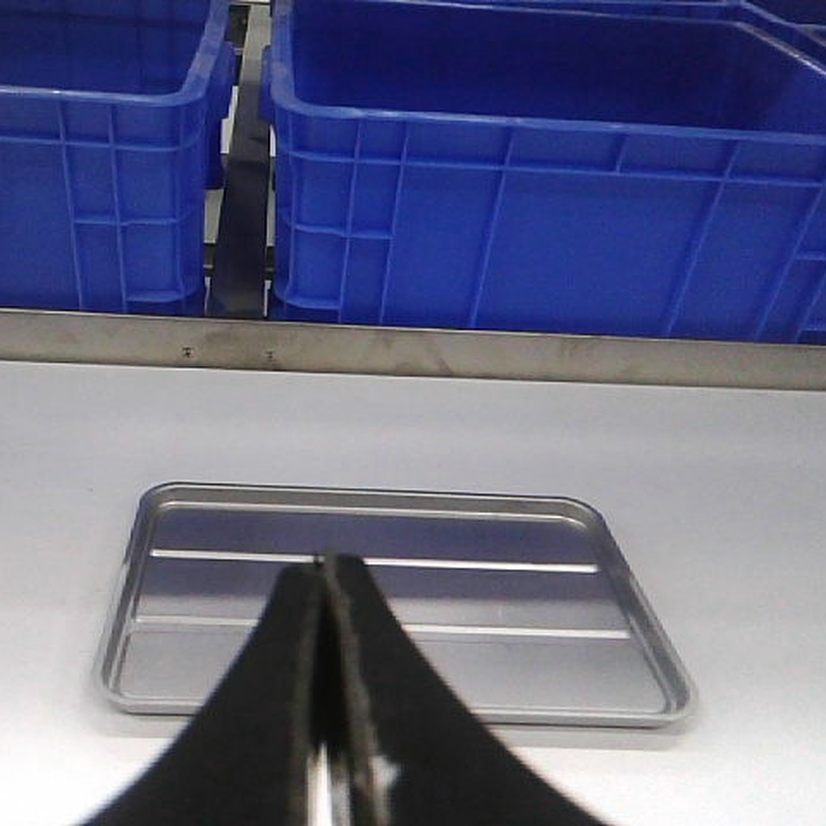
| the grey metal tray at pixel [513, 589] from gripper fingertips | 303 mm |
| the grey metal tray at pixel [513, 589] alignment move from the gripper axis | right by 92 mm and down by 155 mm |
